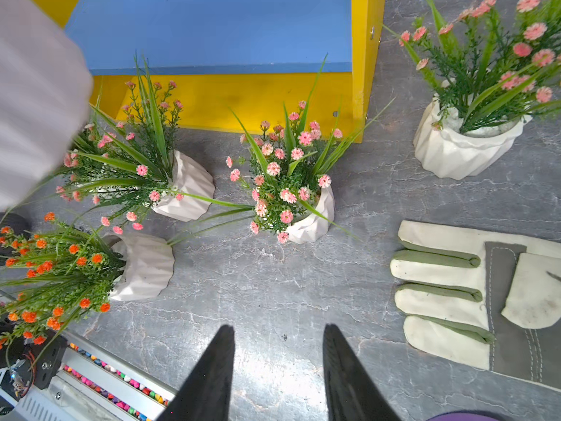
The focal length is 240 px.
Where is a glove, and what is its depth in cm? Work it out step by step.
Location: (509, 303)
Edges: (498, 372), (527, 237)
Size in the image = sqrt((527 - 498)^2 + (372 - 237)^2) = 138 px
Real size: about 13.4 cm
Distance = focal length * real size / size in the image = 240 * 13.4 / 138 = 23.3 cm
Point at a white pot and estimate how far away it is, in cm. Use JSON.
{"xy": [308, 228], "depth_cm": 26.8}
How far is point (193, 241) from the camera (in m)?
0.390
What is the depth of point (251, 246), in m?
0.358
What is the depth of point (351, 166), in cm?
34.5
